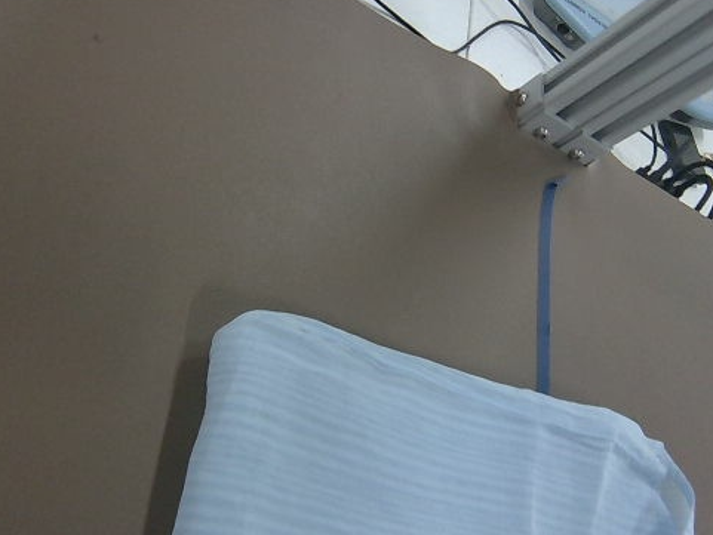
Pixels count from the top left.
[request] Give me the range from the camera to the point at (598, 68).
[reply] 40.1 cm or so.
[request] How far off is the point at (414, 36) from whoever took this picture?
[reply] Roughly 42.9 cm from the viewpoint.
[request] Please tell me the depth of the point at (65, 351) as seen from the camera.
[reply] 25.3 cm.
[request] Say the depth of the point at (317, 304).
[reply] Approximately 32.3 cm.
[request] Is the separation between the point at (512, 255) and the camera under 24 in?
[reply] Yep.
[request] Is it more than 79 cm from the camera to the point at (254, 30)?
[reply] Nope.
